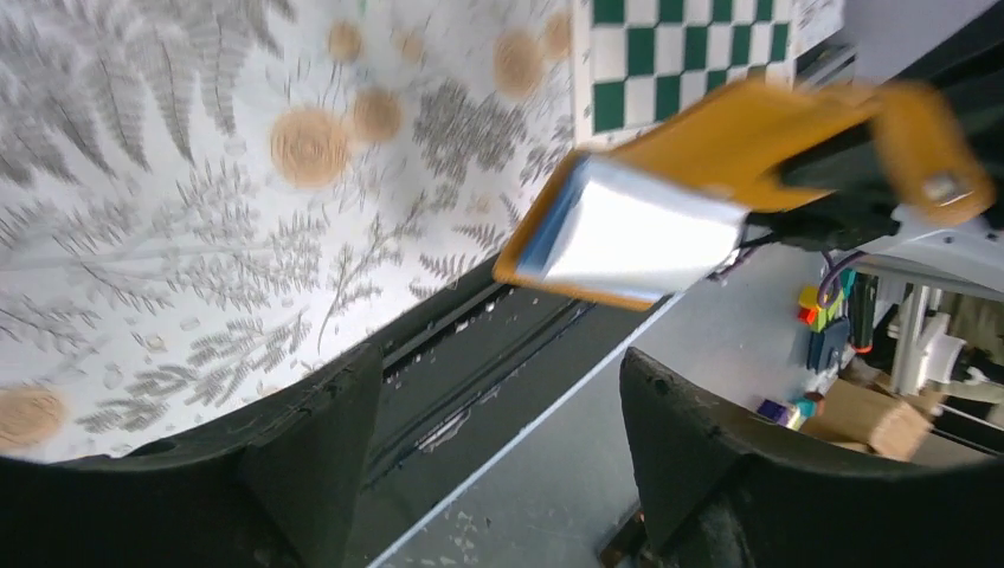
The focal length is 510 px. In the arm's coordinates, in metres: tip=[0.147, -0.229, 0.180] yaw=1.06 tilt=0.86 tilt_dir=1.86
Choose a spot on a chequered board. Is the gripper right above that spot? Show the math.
Chequered board: at (687, 46)
Where the gripper would land: (302, 250)
Offset right in the image ≈ 0.333 m
Offset up in the image ≈ 0.134 m
Image right, in the arm's axes = (cos(yaw), sin(yaw)) = (cos(1.06), sin(1.06)) = (0.489, 0.872)
Image up, in the arm's axes = (-sin(yaw), cos(yaw)) = (-0.872, 0.489)
Move = offset right × image right + offset up × image up = 0.333 × (0.489, 0.872) + 0.134 × (-0.872, 0.489) = (0.046, 0.356) m
Goal = tip + move = (0.147, -0.229) + (0.046, 0.356) = (0.193, 0.127) m
Length of the move = √(0.046² + 0.356²) = 0.359 m
Lined up (within 0.02 m)? 0.359 ≥ 0.02, so no
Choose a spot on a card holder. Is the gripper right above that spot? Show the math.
Card holder: at (645, 219)
Where the gripper would land: (302, 250)
Offset right in the image ≈ 0.099 m
Offset up in the image ≈ 0.027 m
Image right, in the arm's axes = (cos(yaw), sin(yaw)) = (cos(1.06), sin(1.06)) = (0.489, 0.872)
Image up, in the arm's axes = (-sin(yaw), cos(yaw)) = (-0.872, 0.489)
Move = offset right × image right + offset up × image up = 0.099 × (0.489, 0.872) + 0.027 × (-0.872, 0.489) = (0.025, 0.100) m
Goal = tip + move = (0.147, -0.229) + (0.025, 0.100) = (0.172, -0.129) m
Length of the move = √(0.025² + 0.100²) = 0.103 m
Lined up (within 0.02 m)? 0.103 ≥ 0.02, so no
